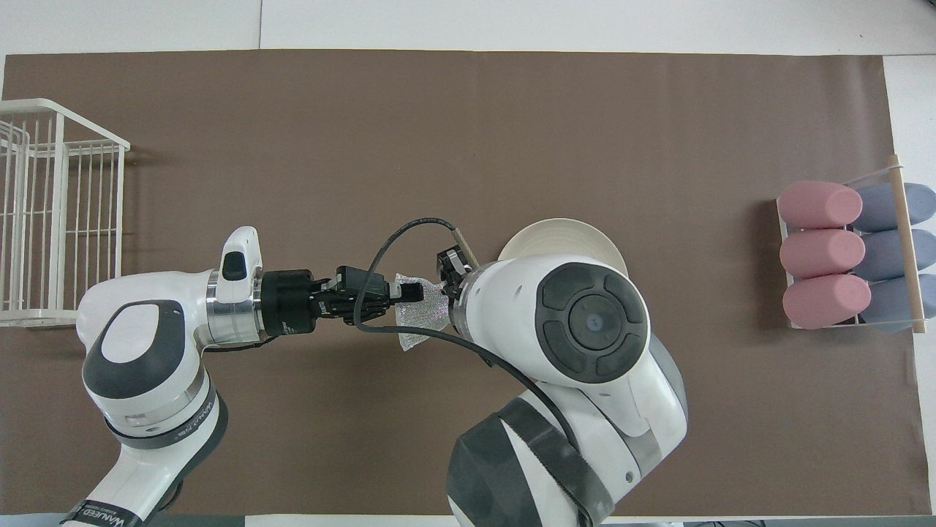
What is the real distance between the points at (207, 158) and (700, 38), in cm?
90.5
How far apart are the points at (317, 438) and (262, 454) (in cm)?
9.0
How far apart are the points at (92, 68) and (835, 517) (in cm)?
149.3
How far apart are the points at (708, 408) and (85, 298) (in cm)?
88.3
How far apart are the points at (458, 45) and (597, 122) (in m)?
0.286
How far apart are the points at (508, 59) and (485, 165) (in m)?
0.197
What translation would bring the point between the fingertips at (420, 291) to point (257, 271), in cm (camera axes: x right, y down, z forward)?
-18.1, -2.5, -4.2
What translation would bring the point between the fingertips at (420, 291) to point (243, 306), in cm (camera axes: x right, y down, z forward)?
-18.1, 1.1, -7.6
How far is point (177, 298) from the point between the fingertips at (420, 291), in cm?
26.0
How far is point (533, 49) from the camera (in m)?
0.901
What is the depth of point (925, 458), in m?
0.813
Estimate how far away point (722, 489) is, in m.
0.816
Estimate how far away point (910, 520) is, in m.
0.810
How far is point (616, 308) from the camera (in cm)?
29.1
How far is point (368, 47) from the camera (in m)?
0.897
